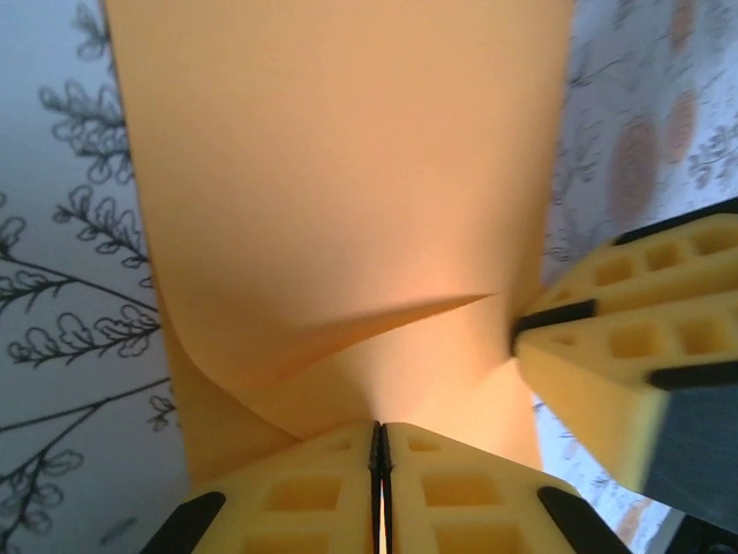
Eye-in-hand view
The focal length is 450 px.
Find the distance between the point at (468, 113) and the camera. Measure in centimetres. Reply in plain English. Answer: From the lens, the point at (468, 113) is about 9.6 cm away.
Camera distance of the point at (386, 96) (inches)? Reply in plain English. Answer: The point at (386, 96) appears at a camera distance of 3.2 in.
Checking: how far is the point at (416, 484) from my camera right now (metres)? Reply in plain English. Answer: In camera coordinates, the point at (416, 484) has a depth of 0.065 m.
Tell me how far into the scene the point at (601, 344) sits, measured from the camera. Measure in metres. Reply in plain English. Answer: The camera is separated from the point at (601, 344) by 0.101 m.
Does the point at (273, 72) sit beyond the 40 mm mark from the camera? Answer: Yes
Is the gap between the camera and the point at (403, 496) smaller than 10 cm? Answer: Yes
